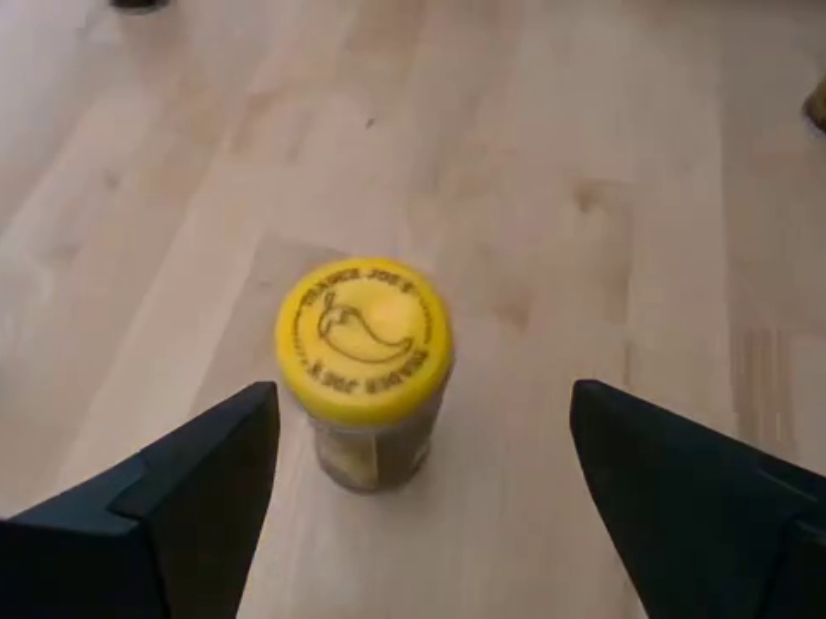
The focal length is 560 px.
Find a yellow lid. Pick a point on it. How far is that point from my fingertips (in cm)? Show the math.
Where the fingertips would meet: at (419, 413), depth ≈ 11.0 cm
Yellow lid: at (365, 349), depth ≈ 14.3 cm
Ahead = object depth - fingertip depth = 14.3 - 11.0 = 3.3 cm
Right of the fingertips ≈ -1.1 cm
Down from the fingertips ≈ -1.0 cm
Distance = √(ahead² + right² + down²) = √(3.3² + (-1.1)² + (-1.0)²) = 3.6 cm
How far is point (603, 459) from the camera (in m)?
0.092
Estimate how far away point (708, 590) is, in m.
0.069
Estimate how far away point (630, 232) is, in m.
0.289
